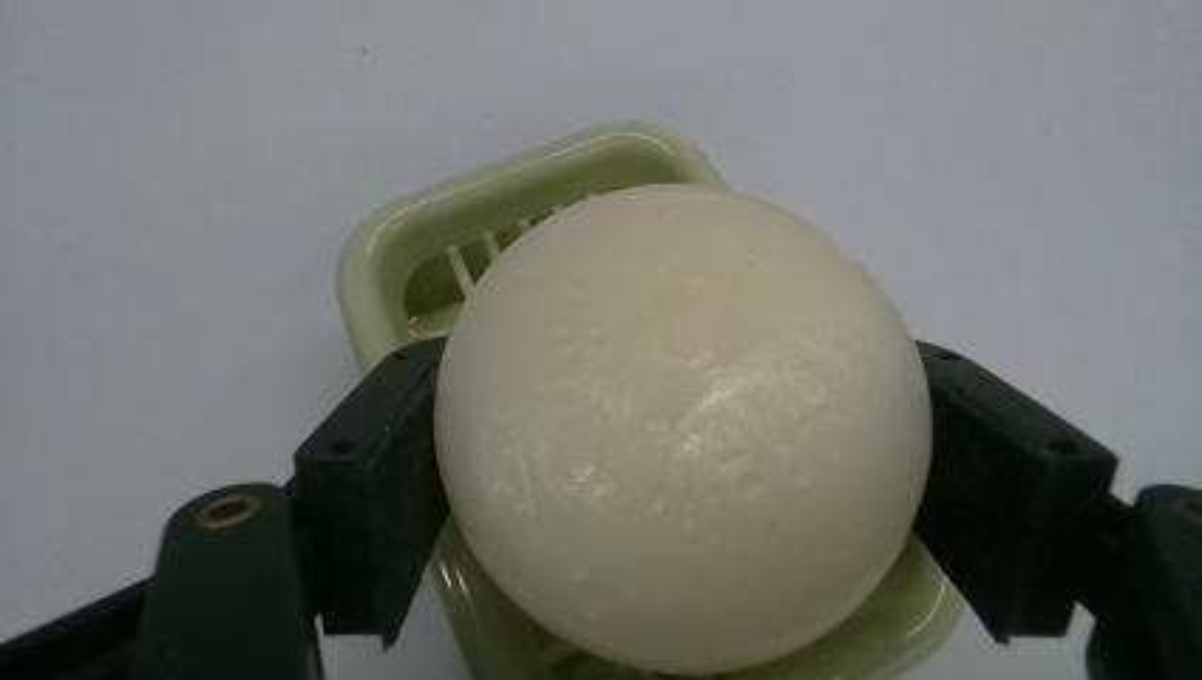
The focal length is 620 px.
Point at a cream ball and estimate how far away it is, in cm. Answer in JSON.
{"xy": [681, 406], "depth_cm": 6.7}
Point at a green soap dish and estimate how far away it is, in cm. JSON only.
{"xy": [423, 247], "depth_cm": 13.4}
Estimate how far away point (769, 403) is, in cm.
6.8
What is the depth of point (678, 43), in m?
0.197
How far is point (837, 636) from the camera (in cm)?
9.9
